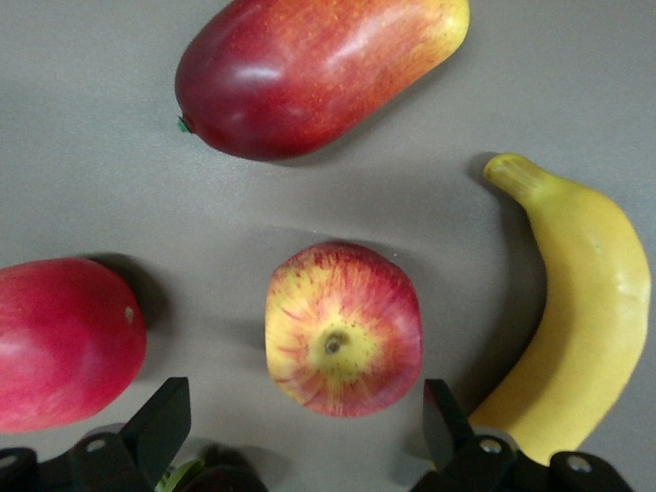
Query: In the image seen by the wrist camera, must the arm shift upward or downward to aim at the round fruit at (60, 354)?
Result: up
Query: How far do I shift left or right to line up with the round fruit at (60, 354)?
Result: left 0.09 m
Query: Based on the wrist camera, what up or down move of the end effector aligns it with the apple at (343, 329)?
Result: up 0.03 m
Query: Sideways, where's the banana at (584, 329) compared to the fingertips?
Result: right 0.12 m
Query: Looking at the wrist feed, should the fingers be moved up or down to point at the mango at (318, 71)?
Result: up
